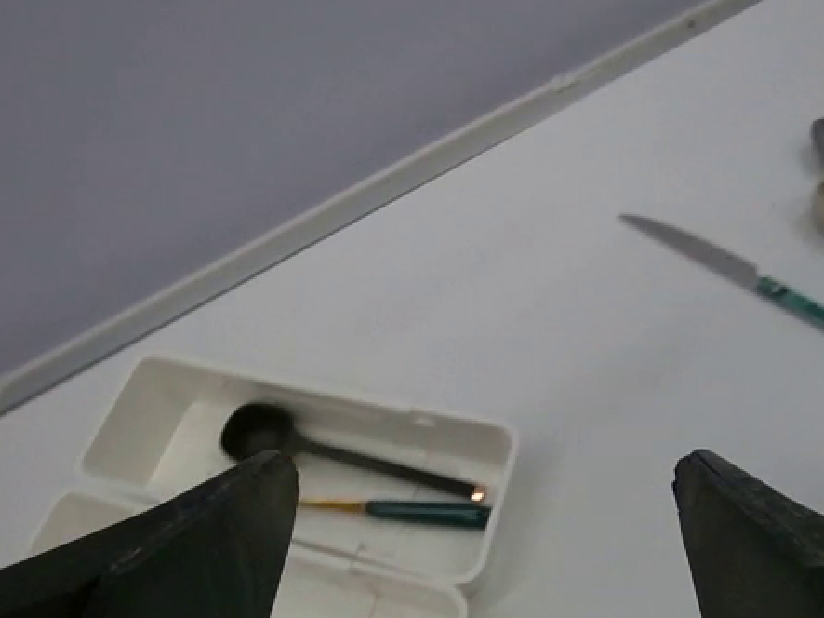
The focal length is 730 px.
Please report the distance between the fingertips and the teal handle near (774, 291). No need to be exact.
0.41 m.
Please report the distance between the fingertips and the black spoon near (257, 427). No need to be exact.
0.37 m.
